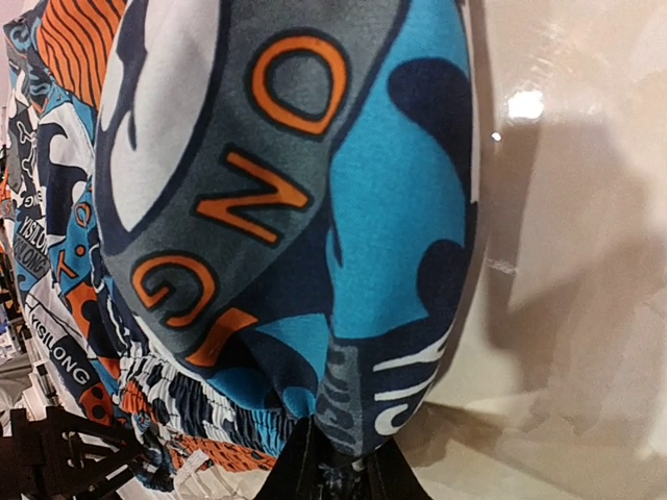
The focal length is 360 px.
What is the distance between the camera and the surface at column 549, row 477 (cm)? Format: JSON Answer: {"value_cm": 8}
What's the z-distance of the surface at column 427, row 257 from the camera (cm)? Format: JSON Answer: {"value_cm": 7}
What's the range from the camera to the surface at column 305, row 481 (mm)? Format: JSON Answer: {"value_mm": 60}
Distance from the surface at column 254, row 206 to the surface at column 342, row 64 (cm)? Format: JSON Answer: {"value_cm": 4}
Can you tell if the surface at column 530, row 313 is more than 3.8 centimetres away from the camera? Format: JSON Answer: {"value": true}
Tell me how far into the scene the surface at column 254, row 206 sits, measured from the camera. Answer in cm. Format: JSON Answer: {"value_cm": 8}
